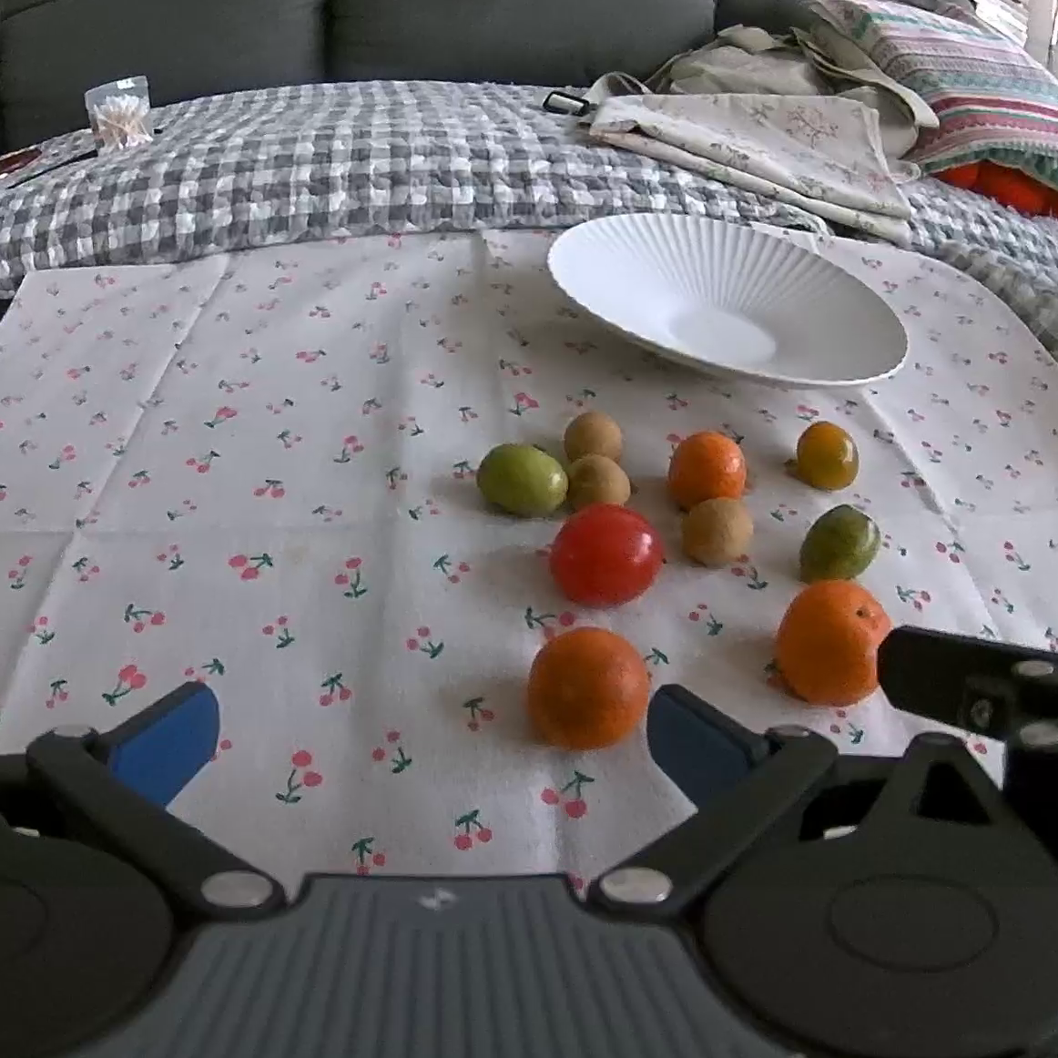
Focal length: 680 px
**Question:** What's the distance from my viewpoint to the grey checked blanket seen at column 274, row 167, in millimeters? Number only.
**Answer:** 469

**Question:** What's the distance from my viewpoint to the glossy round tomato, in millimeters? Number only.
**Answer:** 220

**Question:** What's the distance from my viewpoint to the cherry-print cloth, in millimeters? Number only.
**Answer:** 297

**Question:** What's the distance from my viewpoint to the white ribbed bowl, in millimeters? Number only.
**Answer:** 381

